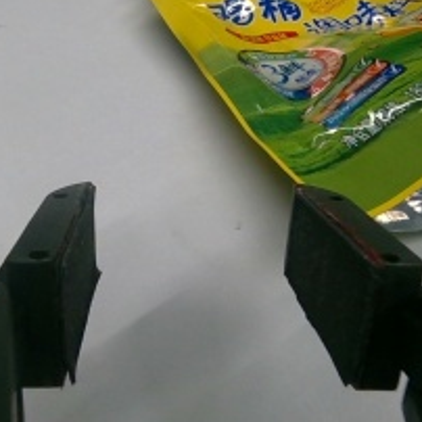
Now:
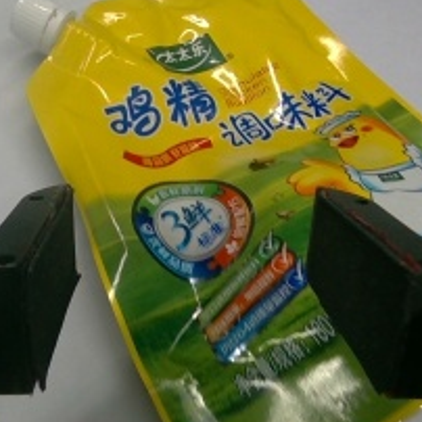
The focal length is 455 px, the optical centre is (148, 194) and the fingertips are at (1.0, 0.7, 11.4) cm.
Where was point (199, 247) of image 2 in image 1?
[296, 83]
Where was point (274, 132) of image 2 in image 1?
[354, 27]
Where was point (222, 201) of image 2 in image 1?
[314, 57]
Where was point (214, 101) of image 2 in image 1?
[298, 7]
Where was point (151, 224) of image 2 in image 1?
[254, 66]
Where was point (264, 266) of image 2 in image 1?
[360, 74]
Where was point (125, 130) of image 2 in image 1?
[225, 19]
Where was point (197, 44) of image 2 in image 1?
out of view
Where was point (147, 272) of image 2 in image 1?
[255, 88]
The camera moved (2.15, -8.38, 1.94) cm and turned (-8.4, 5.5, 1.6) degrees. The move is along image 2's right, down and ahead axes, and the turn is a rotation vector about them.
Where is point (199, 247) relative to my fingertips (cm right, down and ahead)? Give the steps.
Same point in image 1: (296, 83)
Lens distortion: small
With the camera's turn undone = (296, 83) rotated by (8.4, -5.5, -1.6) degrees = (251, 9)
Parallax in y = 9 - 247 = -238 px
Pixels from centre = 9 - 194 = -185 px
Depth = (focal length * move down - pixels from centre * move ahead) / parallax = (455 * (-8.38) - (-185) * 1.94) / (-238) = (-3812.9 - (-358.9)) / (-238) = -3454 / (-238) = 14.5 cm
Right of the camera = (x - centre x) * depth / focal length = (199 - 148) * 14.5 / 455 = 1.6 cm
Down from the camera = (y - centre y) * depth / focal length = (247 - 194) * 14.5 / 455 = 1.7 cm
Offset = (right, down, depth) - fingertips = (1.6, 1.7, 14.5) - (1.0, 0.7, 11.4) = (0.6, 1.0, 3.1) cm
Between the fingers? no
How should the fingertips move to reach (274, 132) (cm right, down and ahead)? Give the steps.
Same point in image 1: (354, 27)
Lens distortion: small
With the camera's turn undone = (354, 27) rotated by (8.4, -5.5, -1.6) degrees = (309, -51)
Parallax in y = -51 - 132 = -183 px
Pixels from centre = -51 - 194 = -245 px
Depth = (focal length * move down - pixels from centre * move ahead) / parallax = (455 * (-8.38) - (-245) * 1.94) / (-183) = (-3812.9 - (-475.3)) / (-183) = -3337.6 / (-183) = 18.2 cm
Right of the camera = (x - centre x) * depth / focal length = (274 - 148) * 18.2 / 455 = 5.0 cm
Down from the camera = (y - centre y) * depth / focal length = (132 - 194) * 18.2 / 455 = -2.5 cm
Offset = (right, down, depth) - fingertips = (5.0, -2.5, 18.2) - (1.0, 0.7, 11.4) = (4.0, -3.2, 6.8) cm
Between the fingers? no
